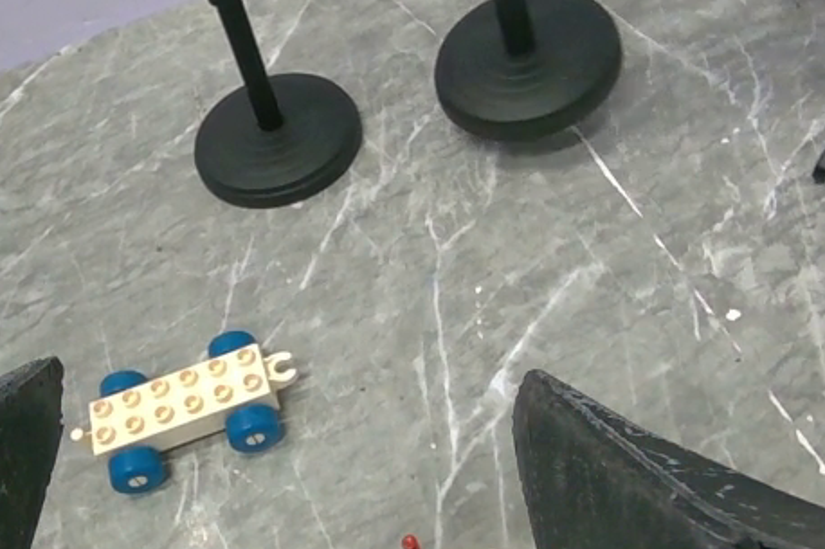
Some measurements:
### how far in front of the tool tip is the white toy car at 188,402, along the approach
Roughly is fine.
around 12 centimeters

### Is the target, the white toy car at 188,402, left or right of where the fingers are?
left

